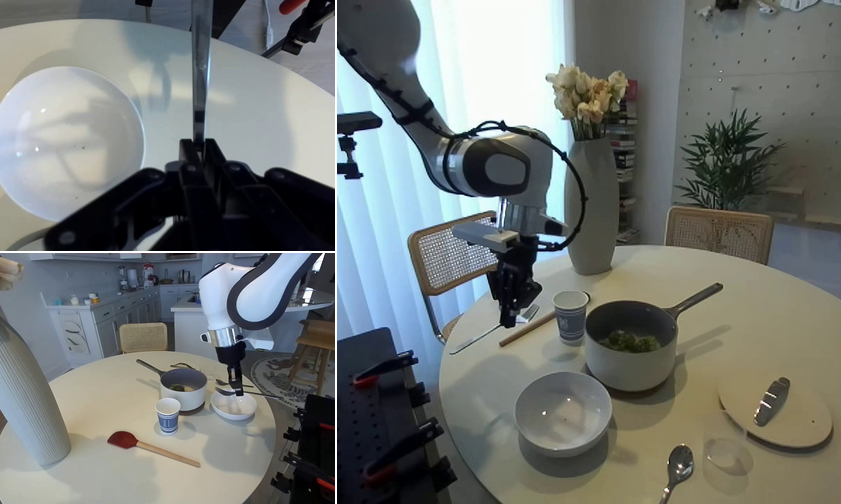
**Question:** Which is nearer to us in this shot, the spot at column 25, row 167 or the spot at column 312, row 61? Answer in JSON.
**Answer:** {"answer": "spot at column 25, row 167"}

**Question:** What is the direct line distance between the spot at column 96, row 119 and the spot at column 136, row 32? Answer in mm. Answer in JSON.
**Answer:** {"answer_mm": 124}

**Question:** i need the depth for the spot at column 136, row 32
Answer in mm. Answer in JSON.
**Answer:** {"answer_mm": 341}

